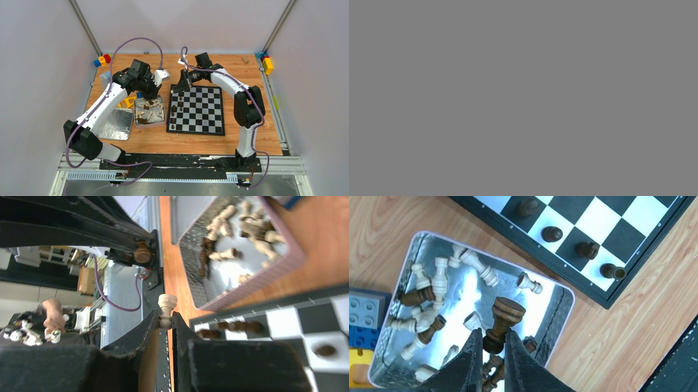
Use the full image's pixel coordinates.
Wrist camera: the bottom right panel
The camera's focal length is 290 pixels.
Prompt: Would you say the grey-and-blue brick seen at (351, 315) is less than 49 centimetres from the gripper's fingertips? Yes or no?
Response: yes

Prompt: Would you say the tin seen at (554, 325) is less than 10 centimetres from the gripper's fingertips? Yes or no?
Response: no

